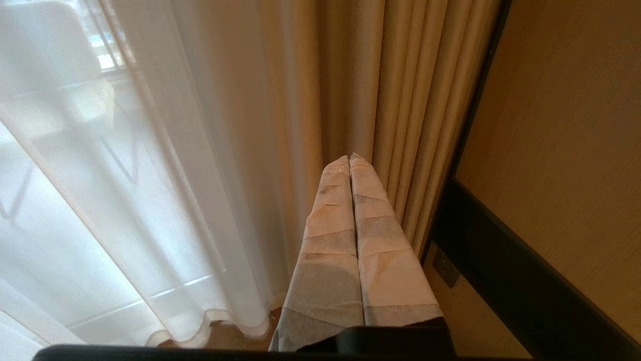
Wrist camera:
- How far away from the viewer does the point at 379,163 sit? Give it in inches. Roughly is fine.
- Approximately 22 in.
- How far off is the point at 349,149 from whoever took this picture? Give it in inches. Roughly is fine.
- Approximately 22 in.
